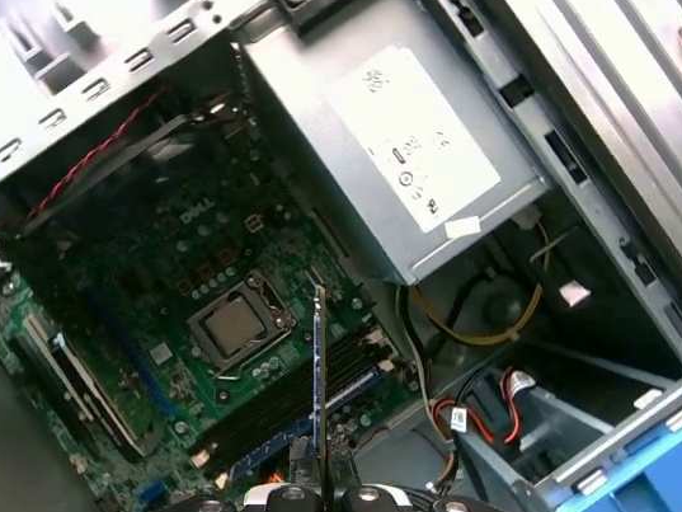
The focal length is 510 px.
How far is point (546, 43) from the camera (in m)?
0.212
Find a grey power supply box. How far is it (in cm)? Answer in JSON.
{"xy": [422, 160], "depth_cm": 22.6}
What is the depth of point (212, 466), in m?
0.352
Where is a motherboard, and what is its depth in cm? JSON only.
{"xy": [156, 339], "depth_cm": 36.8}
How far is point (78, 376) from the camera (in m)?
0.298
